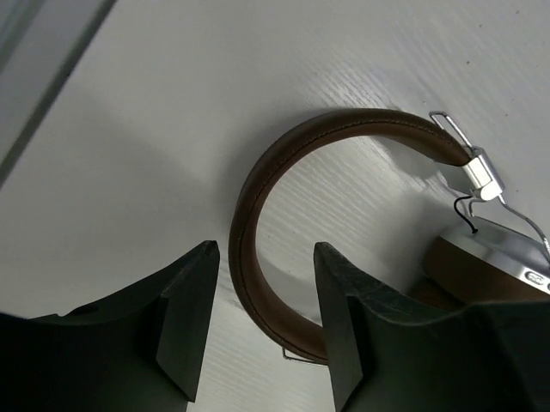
[request] Determine the left-right offset of the brown headband at pixel <296, 334> from the fingertips. Measure in m. Reply in plain English.
[reply] Something like 0.017 m right.
[request] Measure how far the headphones at pixel <479, 261> is from the gripper's fingertips. Measure in m. Reply in plain English.
[reply] Roughly 0.117 m.
